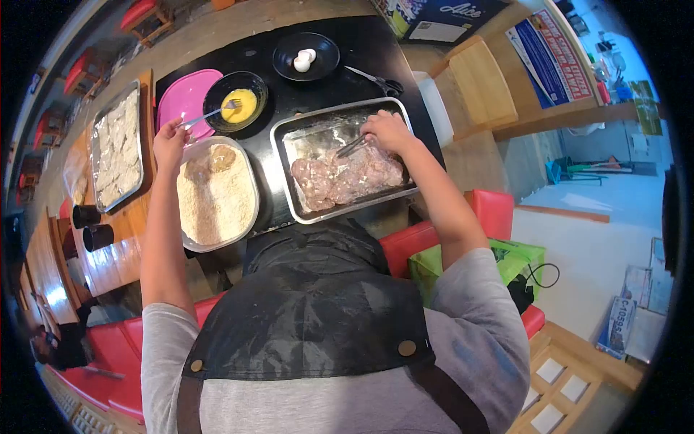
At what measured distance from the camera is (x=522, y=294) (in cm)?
44.7

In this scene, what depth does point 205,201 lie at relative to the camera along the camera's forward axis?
45.0 cm

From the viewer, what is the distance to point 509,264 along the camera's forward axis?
1.604 ft

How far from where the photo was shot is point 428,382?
0.138m

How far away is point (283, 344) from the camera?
168mm

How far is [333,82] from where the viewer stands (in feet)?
1.692

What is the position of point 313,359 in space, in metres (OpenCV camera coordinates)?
(-0.023, 0.120, 0.160)

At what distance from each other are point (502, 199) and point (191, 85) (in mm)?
1322

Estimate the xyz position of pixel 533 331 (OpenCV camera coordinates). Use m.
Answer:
(0.573, 0.335, 0.399)

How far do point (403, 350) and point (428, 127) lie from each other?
0.573 m

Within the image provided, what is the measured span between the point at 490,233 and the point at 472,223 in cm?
75.7

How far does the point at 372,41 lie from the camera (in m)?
0.513

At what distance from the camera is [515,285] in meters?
0.461

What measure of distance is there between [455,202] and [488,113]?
0.590 meters

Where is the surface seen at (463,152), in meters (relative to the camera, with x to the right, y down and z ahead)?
(0.871, -0.468, 1.345)

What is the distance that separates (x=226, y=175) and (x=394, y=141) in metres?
0.372

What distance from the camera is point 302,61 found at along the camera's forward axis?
1.494 ft

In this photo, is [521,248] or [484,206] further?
[484,206]

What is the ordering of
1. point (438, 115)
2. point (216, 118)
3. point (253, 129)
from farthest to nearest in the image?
point (438, 115) → point (253, 129) → point (216, 118)

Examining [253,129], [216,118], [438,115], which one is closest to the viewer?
[216,118]

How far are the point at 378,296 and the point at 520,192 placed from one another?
198.1cm

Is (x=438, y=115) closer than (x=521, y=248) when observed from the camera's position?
No
